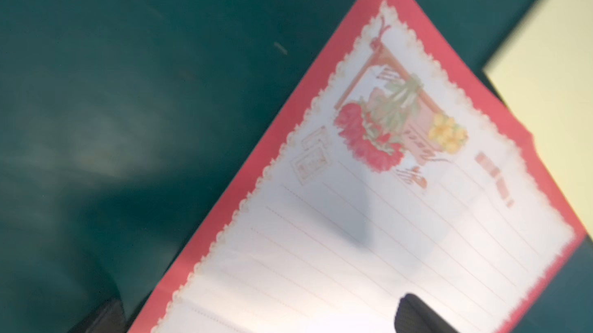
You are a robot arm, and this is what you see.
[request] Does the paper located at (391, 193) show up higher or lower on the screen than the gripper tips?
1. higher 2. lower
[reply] 1.
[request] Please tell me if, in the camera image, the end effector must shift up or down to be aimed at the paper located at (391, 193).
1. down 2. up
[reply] 2.
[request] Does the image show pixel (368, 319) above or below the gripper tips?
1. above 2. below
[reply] 2.
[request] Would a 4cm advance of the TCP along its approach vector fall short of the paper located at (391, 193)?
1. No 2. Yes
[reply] 1.
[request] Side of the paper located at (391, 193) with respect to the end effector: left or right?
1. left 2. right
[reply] 2.
